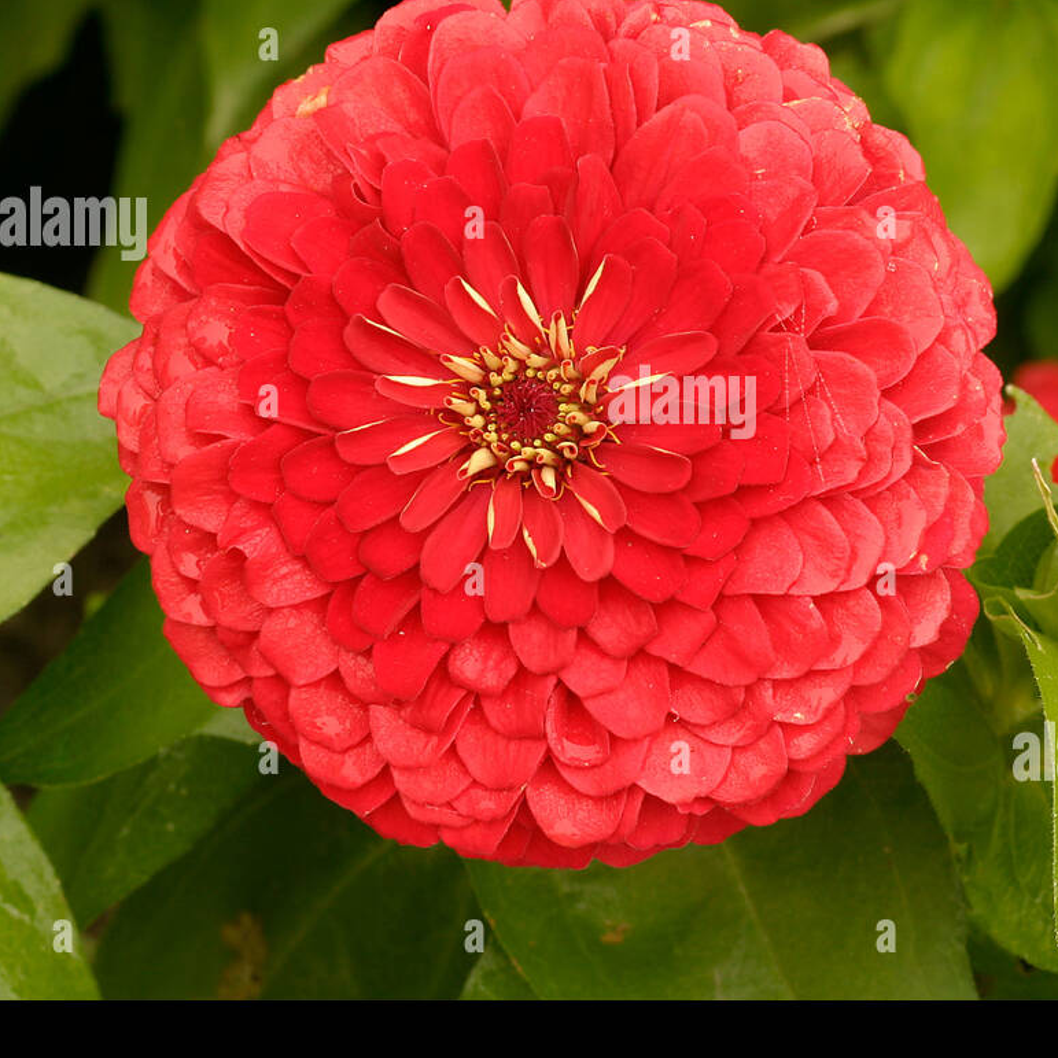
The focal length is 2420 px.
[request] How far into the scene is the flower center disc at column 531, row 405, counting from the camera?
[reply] about 27.6 centimeters
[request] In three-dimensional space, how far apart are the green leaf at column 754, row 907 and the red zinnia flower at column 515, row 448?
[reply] about 7.1 centimeters
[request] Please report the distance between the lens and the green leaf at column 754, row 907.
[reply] about 30.6 centimeters
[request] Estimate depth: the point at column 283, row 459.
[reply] about 26.3 centimeters
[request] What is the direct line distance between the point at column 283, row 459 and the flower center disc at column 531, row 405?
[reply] about 3.0 centimeters
